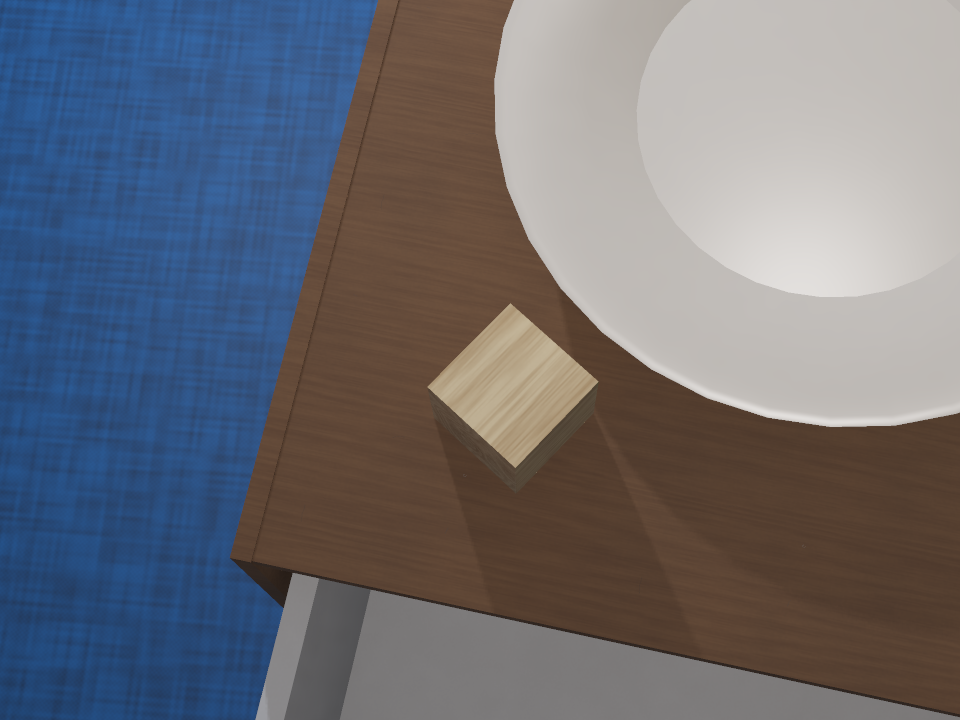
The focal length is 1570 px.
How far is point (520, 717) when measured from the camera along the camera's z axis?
56.5 cm

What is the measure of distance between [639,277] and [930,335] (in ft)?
0.263

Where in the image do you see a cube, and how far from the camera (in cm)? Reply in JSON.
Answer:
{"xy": [513, 397], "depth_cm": 40.3}

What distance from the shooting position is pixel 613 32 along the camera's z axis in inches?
17.99

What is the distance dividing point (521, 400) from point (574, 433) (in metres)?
0.034

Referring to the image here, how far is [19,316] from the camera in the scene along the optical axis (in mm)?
797

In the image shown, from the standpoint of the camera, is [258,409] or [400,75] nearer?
[400,75]

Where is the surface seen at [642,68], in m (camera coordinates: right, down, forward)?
(0.047, -0.085, 0.458)

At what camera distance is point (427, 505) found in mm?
427

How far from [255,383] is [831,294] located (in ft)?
1.332

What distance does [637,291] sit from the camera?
16.88 inches

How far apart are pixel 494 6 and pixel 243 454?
1.179ft

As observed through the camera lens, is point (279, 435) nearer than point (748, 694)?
Yes

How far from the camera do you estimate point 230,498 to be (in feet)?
2.514

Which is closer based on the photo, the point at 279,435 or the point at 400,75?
the point at 279,435

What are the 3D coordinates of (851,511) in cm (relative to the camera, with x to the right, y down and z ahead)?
(10.0, 4.1, 42.3)

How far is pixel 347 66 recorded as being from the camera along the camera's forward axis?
2.732 ft

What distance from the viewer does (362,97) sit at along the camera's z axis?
1.518 feet
